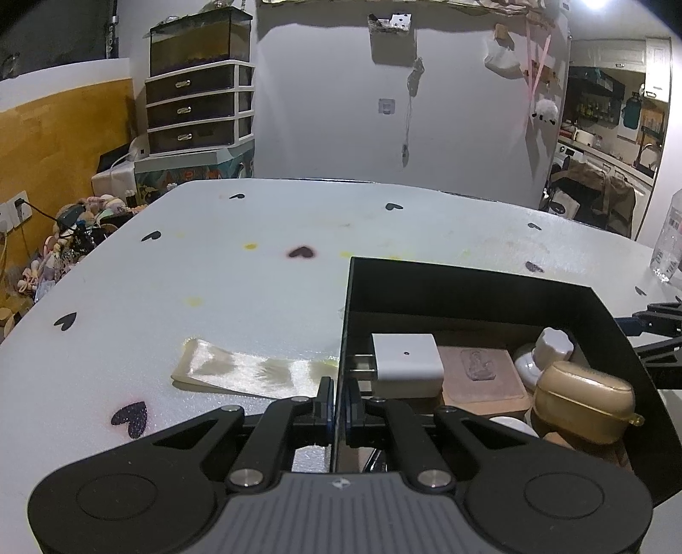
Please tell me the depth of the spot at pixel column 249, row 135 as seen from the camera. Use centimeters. 95.7 cm.
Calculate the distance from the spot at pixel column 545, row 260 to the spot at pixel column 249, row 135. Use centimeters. 99.7 cm.
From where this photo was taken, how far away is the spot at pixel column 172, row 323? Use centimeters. 24.4 cm.
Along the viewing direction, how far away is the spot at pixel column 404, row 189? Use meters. 0.536 m.
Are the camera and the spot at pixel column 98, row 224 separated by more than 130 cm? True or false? False.
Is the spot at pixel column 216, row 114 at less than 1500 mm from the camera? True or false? True.
